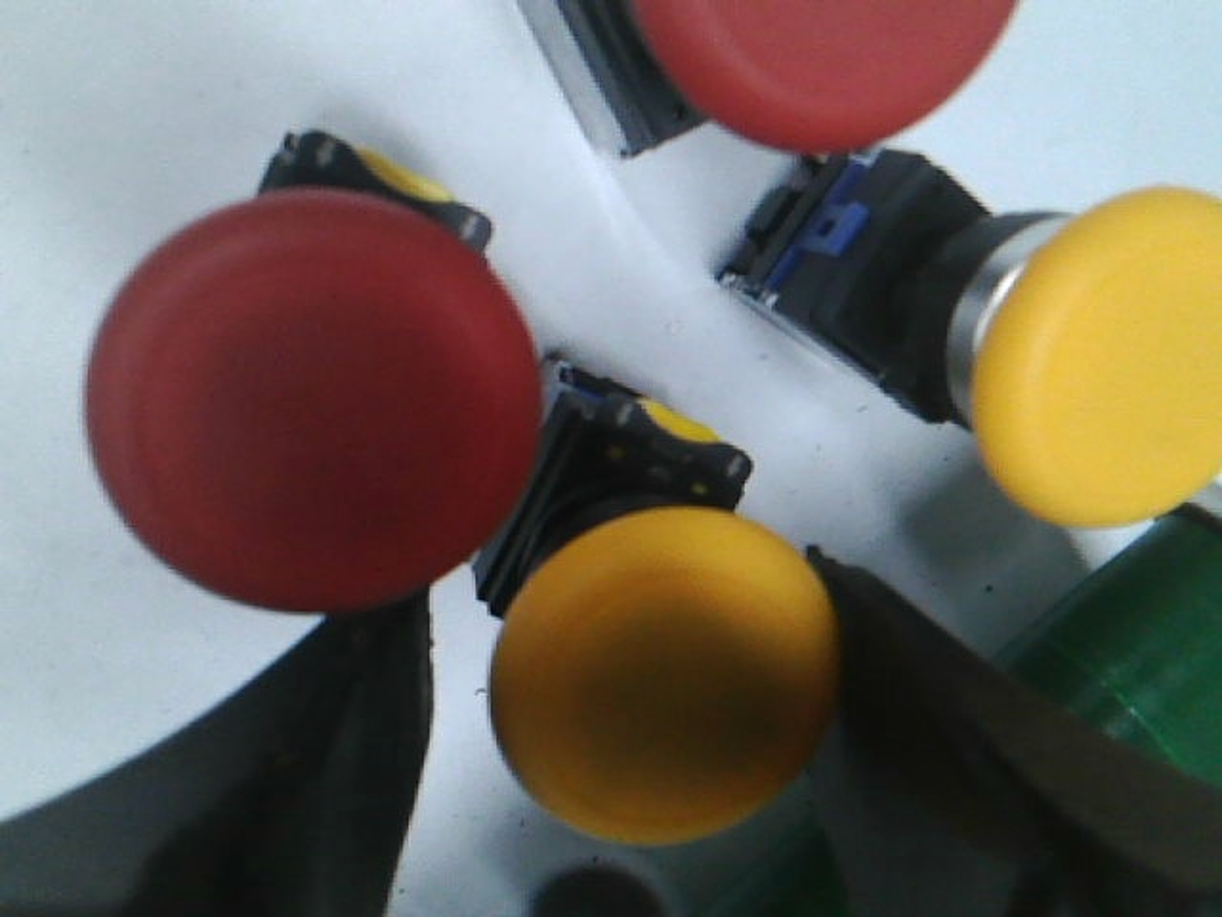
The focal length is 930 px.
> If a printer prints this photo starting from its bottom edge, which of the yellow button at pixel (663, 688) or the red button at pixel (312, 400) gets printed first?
the yellow button
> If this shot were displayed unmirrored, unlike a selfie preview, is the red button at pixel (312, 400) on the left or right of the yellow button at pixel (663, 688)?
left
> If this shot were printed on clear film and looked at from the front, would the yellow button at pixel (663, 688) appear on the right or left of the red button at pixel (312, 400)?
right
